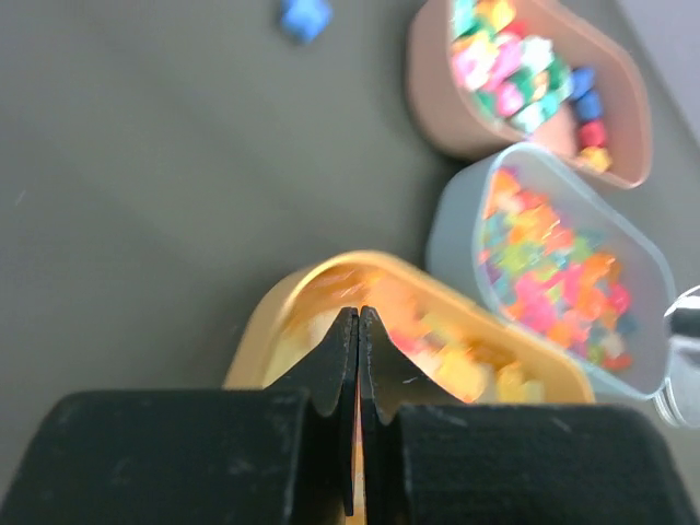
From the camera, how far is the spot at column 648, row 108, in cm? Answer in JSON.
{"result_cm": 40.4}
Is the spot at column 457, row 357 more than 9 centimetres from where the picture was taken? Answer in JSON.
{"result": true}
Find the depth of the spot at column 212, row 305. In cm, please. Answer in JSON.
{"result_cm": 17.2}
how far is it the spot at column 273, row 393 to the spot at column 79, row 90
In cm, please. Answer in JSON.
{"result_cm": 17.3}
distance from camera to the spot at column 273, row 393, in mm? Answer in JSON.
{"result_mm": 35}
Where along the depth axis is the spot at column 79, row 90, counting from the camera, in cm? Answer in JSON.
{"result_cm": 15.7}
